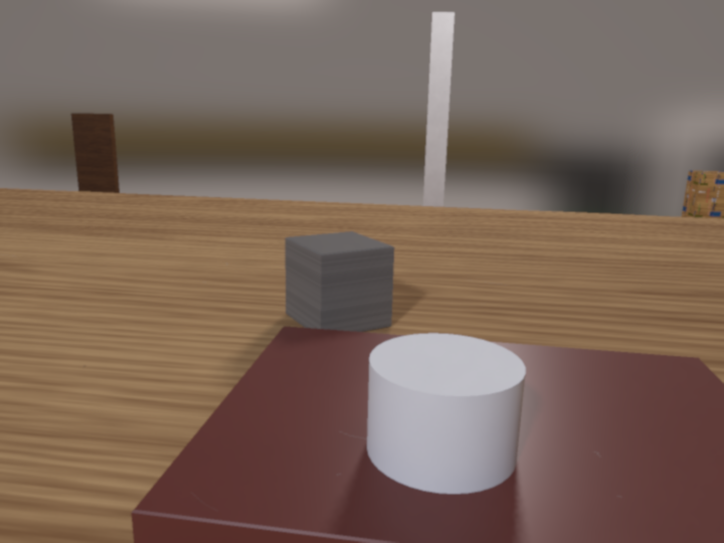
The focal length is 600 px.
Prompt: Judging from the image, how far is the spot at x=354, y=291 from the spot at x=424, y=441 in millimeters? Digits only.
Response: 145

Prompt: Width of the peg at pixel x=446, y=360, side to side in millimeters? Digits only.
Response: 40

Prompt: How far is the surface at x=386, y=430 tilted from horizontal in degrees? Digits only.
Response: 90

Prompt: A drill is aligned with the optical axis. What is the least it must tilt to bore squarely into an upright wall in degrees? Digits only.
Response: 15

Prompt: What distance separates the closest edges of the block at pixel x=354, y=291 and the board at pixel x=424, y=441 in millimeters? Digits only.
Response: 23

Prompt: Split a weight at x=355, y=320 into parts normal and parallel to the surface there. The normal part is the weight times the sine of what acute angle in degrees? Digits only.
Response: 0

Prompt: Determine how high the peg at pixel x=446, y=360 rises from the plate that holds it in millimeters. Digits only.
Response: 26

